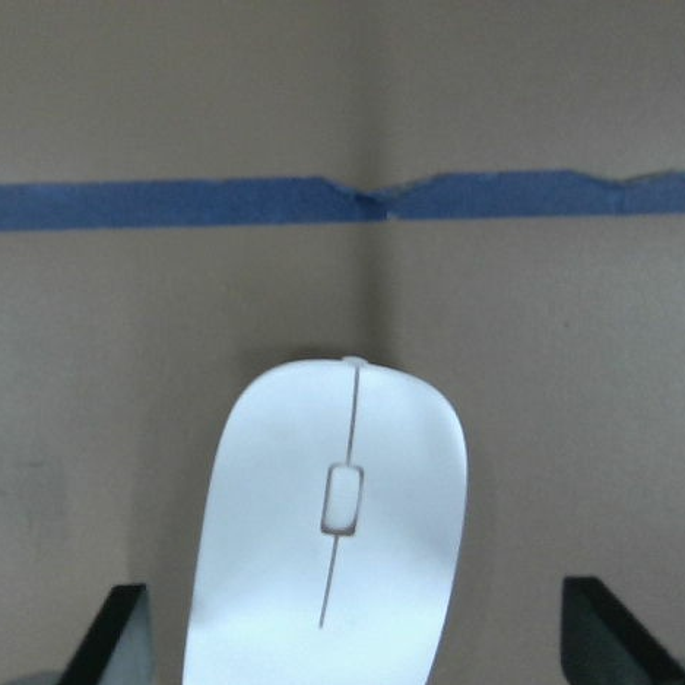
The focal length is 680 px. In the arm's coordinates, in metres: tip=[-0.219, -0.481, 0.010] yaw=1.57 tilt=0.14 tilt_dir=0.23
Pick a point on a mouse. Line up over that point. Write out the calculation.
Mouse: at (332, 532)
Going straight down, the gripper lands at: (351, 596)
Gap right in the picture: about -0.004 m
Gap up in the picture: about 0.020 m
Picture right, in the arm's axes = (cos(yaw), sin(yaw)) = (cos(1.57), sin(1.57)) = (0.001, 1.000)
Picture up, in the arm's axes = (-sin(yaw), cos(yaw)) = (-1.000, 0.001)
Move = gap right * picture right + gap up * picture up = -0.004 * (0.001, 1.000) + 0.020 * (-1.000, 0.001) = (-0.020, -0.004) m
Goal = tip + move = (-0.219, -0.481) + (-0.020, -0.004) = (-0.239, -0.485) m
Distance to move = sqrt((-0.020)^2 + (-0.004)^2) = 0.02040 m
Lined up to begin with (within 0.02 m)? 0.02040 >= 0.02, so no
